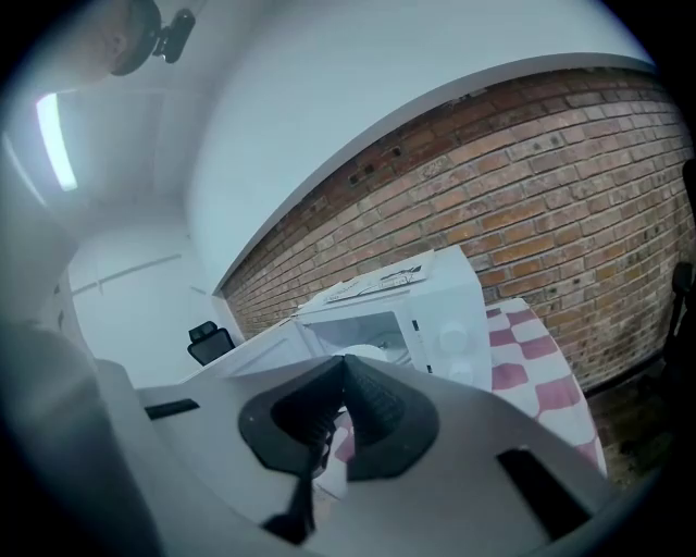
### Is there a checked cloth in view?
Yes, there is.

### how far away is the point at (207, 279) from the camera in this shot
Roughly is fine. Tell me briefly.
178 cm, roughly.

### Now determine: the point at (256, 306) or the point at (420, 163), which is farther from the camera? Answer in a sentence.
The point at (256, 306) is the more distant one.

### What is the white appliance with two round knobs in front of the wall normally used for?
It is normally used for heating food.

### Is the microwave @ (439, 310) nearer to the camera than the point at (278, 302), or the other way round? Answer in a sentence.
Pretty sure it's the microwave @ (439, 310).

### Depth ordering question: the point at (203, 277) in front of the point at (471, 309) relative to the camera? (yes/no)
No

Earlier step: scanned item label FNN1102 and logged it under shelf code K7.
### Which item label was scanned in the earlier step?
The item label scanned was FNN1102.

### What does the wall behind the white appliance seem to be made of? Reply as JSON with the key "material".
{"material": "brick"}

